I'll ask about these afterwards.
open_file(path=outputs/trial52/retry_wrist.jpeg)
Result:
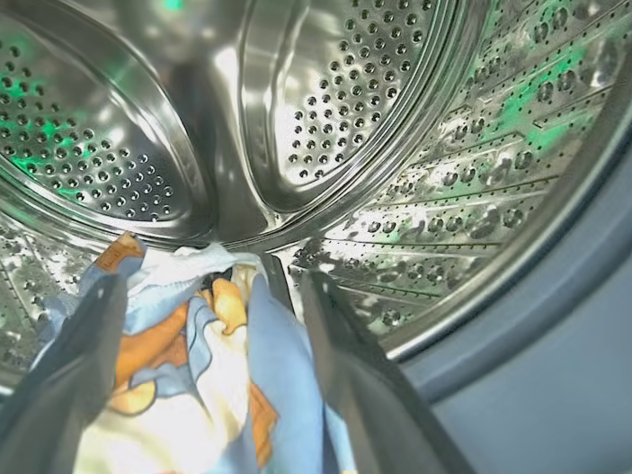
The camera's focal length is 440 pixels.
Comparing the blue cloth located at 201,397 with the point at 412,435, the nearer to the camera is the point at 412,435.
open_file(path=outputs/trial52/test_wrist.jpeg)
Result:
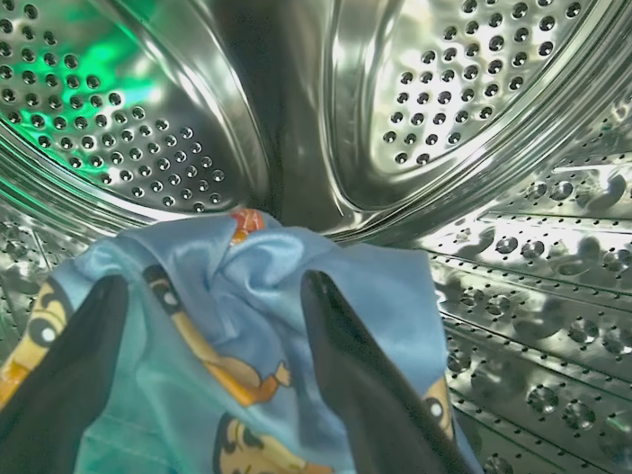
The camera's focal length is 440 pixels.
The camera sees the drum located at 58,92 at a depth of 29.2 cm.
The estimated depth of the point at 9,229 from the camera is 28.1 cm.
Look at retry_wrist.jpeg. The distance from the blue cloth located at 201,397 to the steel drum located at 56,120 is 34.6 cm.
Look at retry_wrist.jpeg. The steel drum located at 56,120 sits 38.0 cm from the camera.
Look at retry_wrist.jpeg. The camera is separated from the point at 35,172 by 39.4 cm.
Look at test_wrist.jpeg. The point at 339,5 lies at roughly 26.3 cm from the camera.
